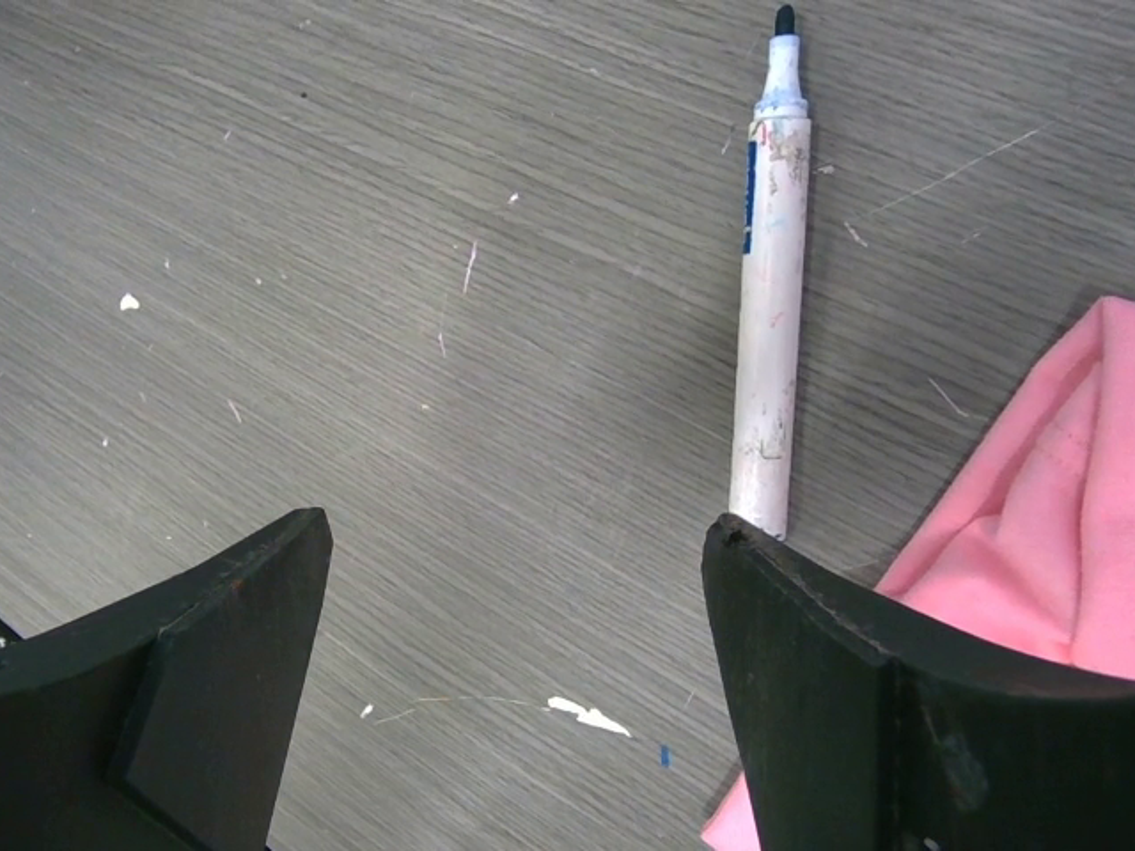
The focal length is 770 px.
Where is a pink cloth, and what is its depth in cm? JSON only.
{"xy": [1095, 550], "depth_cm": 16.9}
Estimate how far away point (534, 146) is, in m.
0.223
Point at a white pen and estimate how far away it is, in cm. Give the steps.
Pixel: (781, 119)
Endpoints: (743, 269), (802, 273)
Size in pixels = sqrt((802 - 743)**2 + (273 - 269)**2) = 59 px
True size ~ 1.4 cm
Distance from the camera = focal length * true size / size in pixels = 770 * 1.4 / 59 = 18.3 cm
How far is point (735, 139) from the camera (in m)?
0.200
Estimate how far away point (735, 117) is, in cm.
19.9
